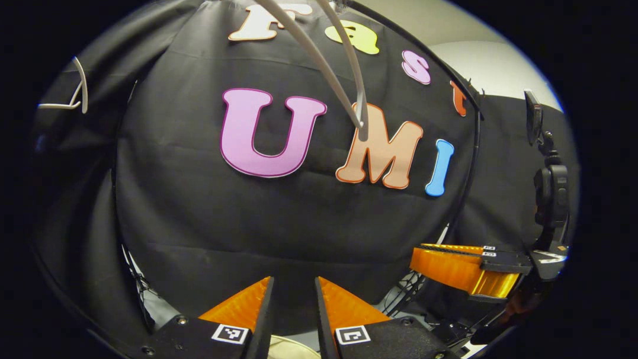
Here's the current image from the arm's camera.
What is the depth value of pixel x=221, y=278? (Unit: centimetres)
51.4
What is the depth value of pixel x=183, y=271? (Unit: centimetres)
44.7
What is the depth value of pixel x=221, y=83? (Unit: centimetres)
42.5
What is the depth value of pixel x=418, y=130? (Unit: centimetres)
62.4
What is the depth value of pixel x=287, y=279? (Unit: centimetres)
61.1
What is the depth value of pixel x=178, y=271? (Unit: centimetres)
43.7
